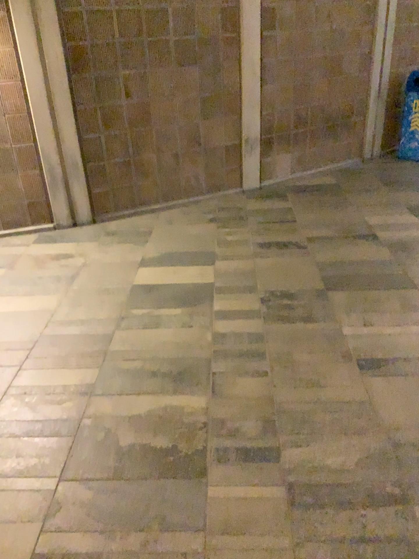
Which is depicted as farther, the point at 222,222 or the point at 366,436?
the point at 222,222

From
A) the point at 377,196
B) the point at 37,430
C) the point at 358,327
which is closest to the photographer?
the point at 37,430

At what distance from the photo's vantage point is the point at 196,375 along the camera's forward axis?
96.0 inches

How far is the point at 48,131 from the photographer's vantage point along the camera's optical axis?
4098mm

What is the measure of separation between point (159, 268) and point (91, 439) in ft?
5.61

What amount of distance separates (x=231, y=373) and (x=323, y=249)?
5.62ft

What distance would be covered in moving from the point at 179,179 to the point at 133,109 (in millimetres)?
850

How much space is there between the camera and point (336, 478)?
183cm

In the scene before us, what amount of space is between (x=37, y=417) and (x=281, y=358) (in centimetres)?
128

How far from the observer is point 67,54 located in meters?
3.94

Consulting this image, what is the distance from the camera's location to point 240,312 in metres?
2.98

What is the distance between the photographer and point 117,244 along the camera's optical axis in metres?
4.06

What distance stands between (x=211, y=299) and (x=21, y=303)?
131 cm

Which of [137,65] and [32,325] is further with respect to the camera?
[137,65]

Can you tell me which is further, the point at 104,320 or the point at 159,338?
the point at 104,320

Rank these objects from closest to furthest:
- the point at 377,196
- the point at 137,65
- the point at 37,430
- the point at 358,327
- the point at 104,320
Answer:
the point at 37,430, the point at 358,327, the point at 104,320, the point at 137,65, the point at 377,196

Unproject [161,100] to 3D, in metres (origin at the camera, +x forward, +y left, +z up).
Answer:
(4.45, 0.45, 1.65)

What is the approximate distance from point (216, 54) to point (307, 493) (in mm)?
4048

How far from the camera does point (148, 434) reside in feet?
6.84

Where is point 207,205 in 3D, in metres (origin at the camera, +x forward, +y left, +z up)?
(4.88, 0.01, 0.71)

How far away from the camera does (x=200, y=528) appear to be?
1670 mm

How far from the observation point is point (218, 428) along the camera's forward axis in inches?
82.8

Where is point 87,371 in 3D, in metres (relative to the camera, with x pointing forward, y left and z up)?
(2.51, 0.65, -0.53)
